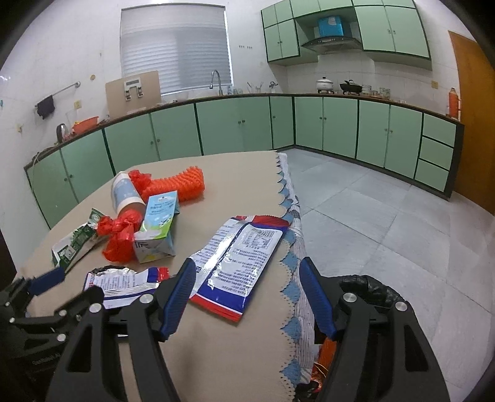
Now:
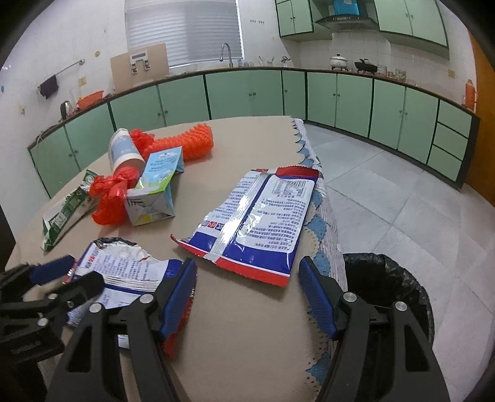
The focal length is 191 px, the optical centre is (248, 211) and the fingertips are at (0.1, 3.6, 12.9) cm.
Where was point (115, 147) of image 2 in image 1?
[117, 190]
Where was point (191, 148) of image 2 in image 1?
[185, 190]
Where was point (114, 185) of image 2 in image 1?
[122, 229]
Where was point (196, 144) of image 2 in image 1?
[190, 187]
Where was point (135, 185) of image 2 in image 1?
[139, 228]
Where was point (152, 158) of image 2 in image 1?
[151, 201]
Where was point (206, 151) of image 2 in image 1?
[198, 193]
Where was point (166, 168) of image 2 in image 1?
[165, 212]
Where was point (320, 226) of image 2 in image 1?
[293, 261]
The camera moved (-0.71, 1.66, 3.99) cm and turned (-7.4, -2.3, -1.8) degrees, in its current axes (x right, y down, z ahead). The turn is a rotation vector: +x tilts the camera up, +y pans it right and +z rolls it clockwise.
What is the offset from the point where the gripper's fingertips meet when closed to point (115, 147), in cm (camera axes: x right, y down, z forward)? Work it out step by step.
Match in image 1: (117, 190)
Lens distortion: too large to triangulate
Estimated depth ≈ 20.1 cm
Right of the camera ≈ -18.0 cm
Down from the camera ≈ -8.6 cm
Offset = (right, down, depth) − fingertips = (-18.0, -8.6, 20.1) − (0.1, 3.6, 12.9) = (-18.1, -12.2, 7.2) cm
Between the fingers? no
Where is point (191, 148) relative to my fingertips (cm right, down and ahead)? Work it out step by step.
Match in image 1: (185, 190)
Lens distortion: too large to triangulate
Estimated depth ≈ 26.0 cm
Right of the camera ≈ -8.3 cm
Down from the camera ≈ -9.2 cm
Offset = (right, down, depth) − fingertips = (-8.3, -9.2, 26.0) − (0.1, 3.6, 12.9) = (-8.4, -12.8, 13.1) cm
Between the fingers? no
